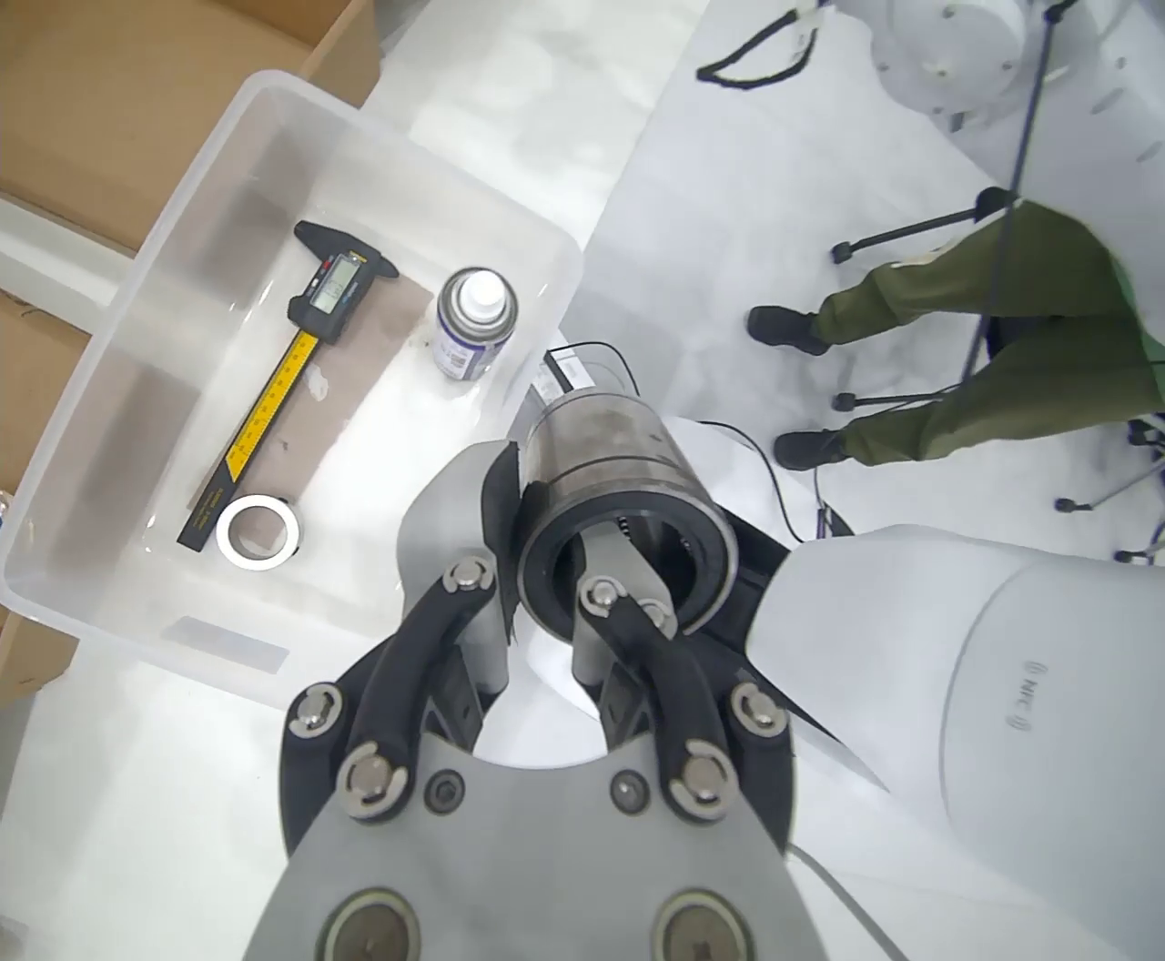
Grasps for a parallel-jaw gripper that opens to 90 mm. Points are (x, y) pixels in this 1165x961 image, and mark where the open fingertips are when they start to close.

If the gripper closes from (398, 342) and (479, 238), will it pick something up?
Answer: No

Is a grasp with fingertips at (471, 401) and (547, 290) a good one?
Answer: No

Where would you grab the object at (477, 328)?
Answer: [[419, 301], [531, 334]]

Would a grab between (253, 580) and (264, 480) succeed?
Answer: Yes

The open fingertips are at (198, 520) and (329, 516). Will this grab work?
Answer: Yes

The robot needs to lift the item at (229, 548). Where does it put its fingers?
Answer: [[249, 480], [280, 580]]

